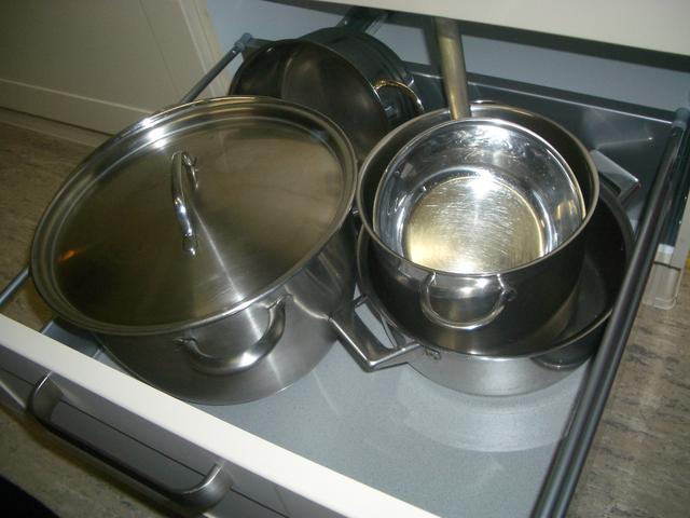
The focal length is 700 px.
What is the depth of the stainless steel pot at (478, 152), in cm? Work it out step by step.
Endpoints: (478, 102), (478, 351)
Real size ≈ 26.9 cm
Size in the image = 351 - 102 = 249 px
Distance = focal length × real size / size in the image = 700 × 26.9 / 249 = 75.6 cm
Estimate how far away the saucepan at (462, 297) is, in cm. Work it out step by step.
Endpoints: (477, 102), (477, 351)
Real size ≈ 26.9 cm
Size in the image = 351 - 102 = 249 px
Distance = focal length × real size / size in the image = 700 × 26.9 / 249 = 75.6 cm
